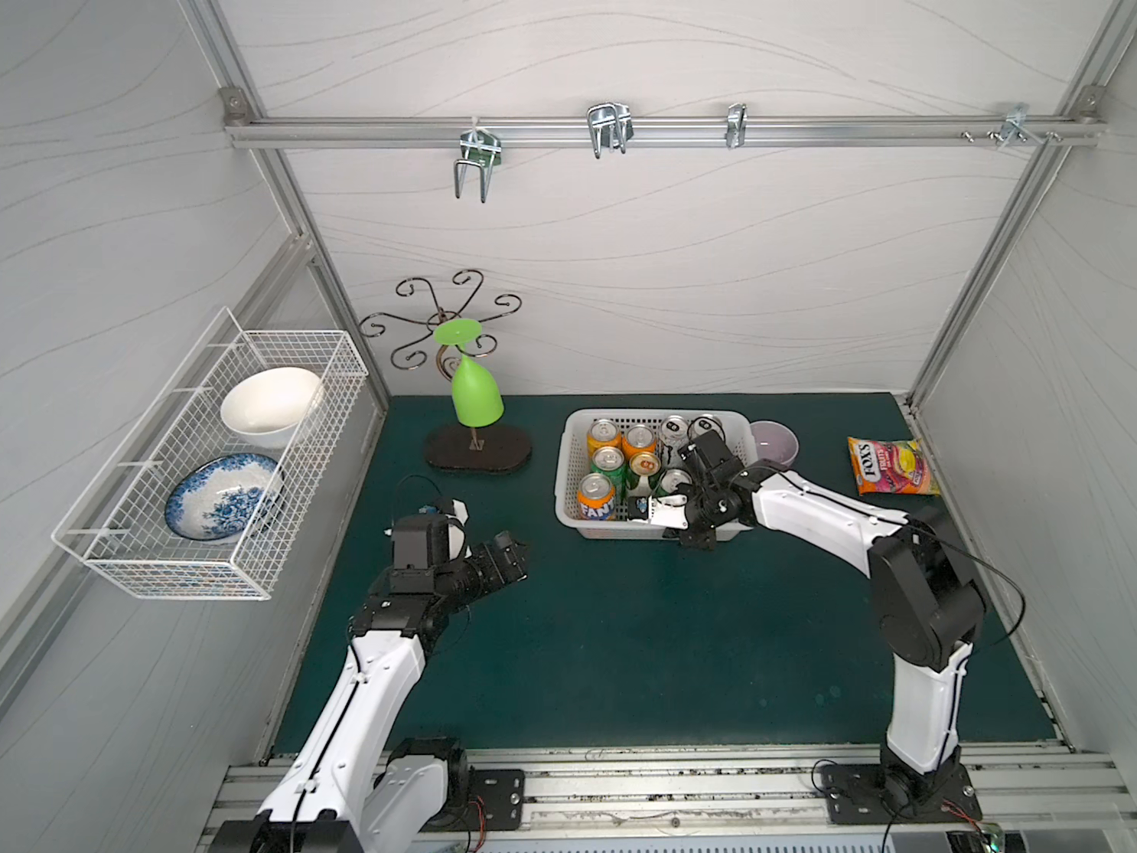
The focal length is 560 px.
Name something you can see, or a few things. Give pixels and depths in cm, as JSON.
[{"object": "black metal cup stand", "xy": [483, 449], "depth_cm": 113.8}, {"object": "green plastic wine glass", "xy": [477, 403], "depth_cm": 95.5}]
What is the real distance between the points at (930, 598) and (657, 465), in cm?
53.4
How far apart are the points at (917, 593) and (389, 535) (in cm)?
54.9
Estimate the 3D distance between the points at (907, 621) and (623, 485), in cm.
57.2
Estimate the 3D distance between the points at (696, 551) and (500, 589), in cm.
29.5
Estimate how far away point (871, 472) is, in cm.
109.7
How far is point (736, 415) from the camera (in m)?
1.085
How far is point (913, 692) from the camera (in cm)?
58.9
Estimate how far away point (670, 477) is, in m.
0.964
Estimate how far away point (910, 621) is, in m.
0.510
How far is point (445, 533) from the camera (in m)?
0.668
